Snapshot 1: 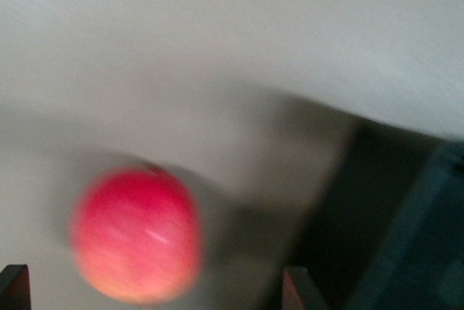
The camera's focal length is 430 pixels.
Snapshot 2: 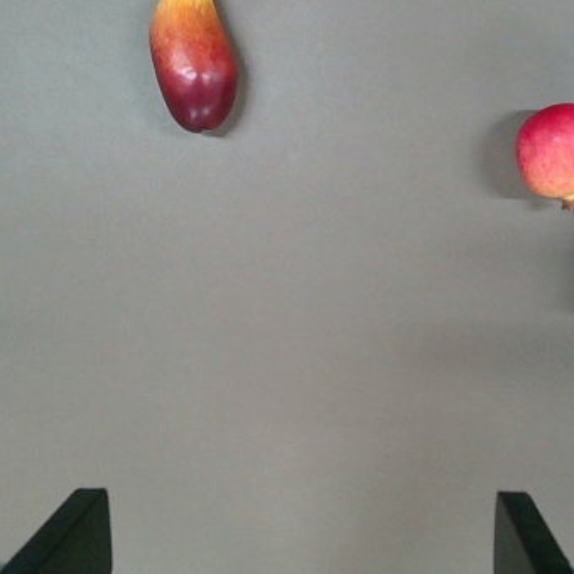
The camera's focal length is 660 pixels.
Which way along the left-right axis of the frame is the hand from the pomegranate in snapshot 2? left
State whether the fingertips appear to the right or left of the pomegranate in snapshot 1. right
